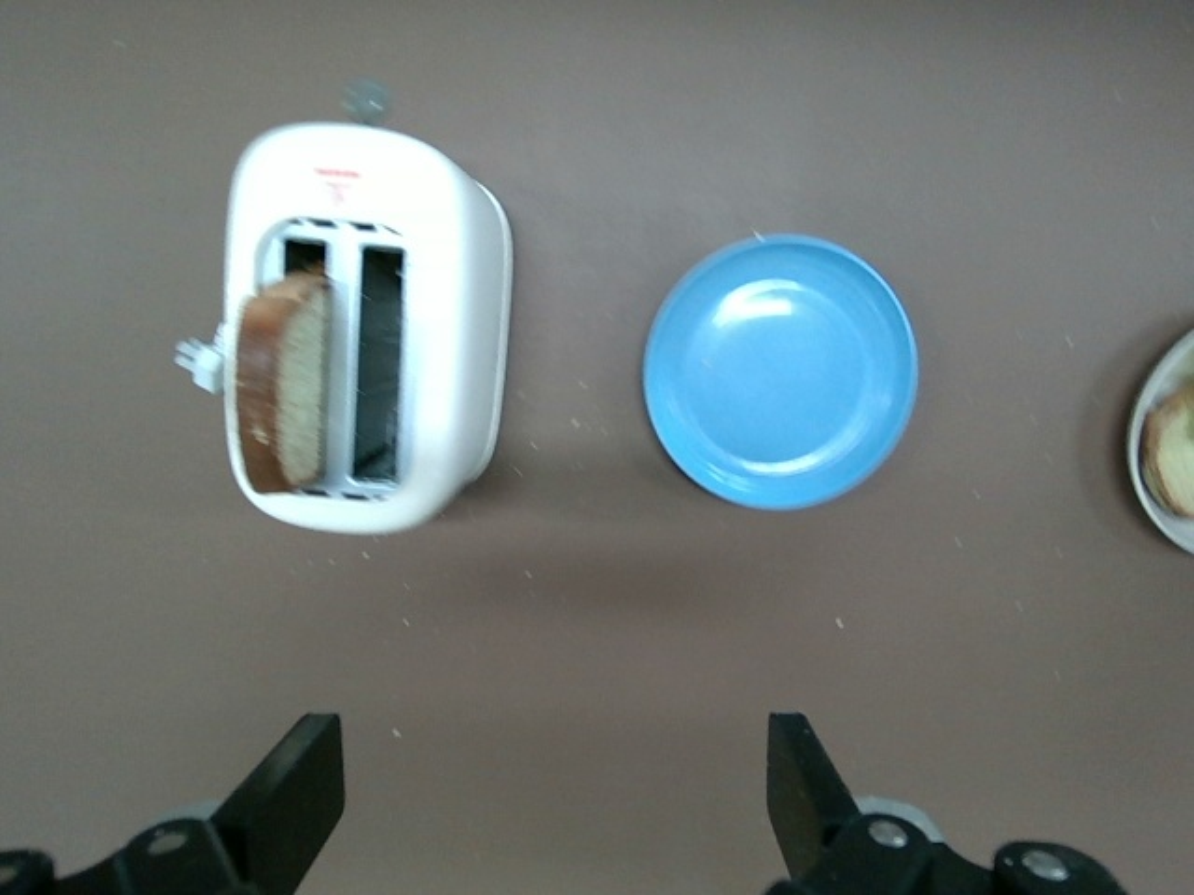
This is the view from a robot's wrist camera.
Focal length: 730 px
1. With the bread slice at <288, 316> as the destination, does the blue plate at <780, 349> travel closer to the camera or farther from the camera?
closer
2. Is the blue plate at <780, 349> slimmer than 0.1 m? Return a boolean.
false
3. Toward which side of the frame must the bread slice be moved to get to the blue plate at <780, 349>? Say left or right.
right
